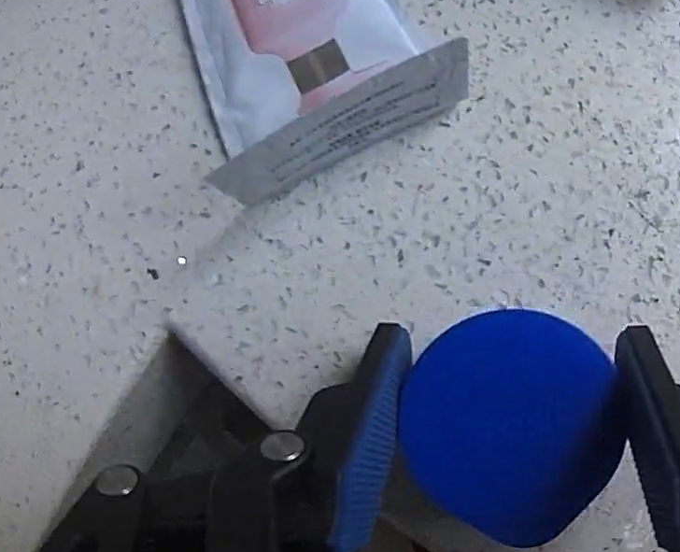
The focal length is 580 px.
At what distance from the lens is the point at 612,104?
0.12 m

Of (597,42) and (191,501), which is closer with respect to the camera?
(191,501)

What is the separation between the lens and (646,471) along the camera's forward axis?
0.266 feet

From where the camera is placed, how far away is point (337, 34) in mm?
142

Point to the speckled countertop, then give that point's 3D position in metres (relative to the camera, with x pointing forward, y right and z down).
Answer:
[594,141], at (0.123, 0.060, -0.031)

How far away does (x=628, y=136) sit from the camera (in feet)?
0.40

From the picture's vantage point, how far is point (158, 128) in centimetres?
15.0

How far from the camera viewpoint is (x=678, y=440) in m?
0.07

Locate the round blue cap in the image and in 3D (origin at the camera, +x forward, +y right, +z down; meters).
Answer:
[510,426], at (0.100, 0.030, 0.028)

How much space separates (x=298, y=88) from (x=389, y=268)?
2.05 inches

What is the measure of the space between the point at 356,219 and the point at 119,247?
0.216 feet

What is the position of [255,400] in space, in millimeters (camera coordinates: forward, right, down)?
(133, -21, 29)

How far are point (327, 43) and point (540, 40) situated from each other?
0.183 ft

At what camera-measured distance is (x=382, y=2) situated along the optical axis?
0.465 ft

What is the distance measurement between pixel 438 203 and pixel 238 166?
0.05m

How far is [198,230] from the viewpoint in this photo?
0.467ft

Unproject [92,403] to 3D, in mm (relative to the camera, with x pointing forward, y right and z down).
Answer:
(143, -68, 35)

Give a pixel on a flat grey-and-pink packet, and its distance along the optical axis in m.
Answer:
[304,38], 0.144 m

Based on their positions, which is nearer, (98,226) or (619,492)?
(619,492)

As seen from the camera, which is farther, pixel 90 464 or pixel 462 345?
pixel 90 464
